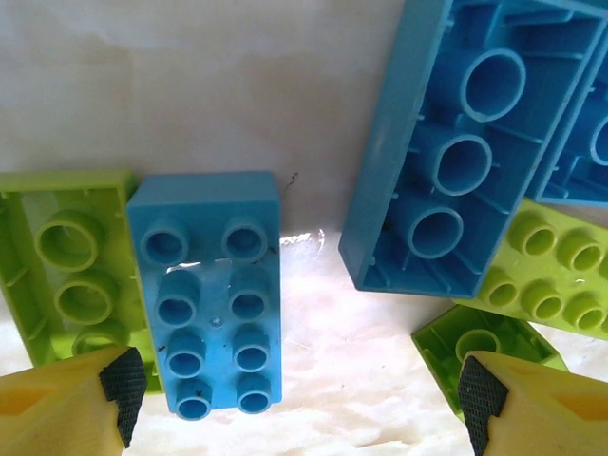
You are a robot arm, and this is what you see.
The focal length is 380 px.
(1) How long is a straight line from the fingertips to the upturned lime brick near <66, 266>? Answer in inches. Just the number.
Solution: 2.4
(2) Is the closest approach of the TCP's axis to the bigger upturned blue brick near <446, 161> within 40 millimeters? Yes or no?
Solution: no
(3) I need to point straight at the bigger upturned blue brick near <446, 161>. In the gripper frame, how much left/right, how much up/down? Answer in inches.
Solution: 1.3 right, 1.9 up
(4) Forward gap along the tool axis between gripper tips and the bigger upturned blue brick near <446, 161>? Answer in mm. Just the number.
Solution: 13
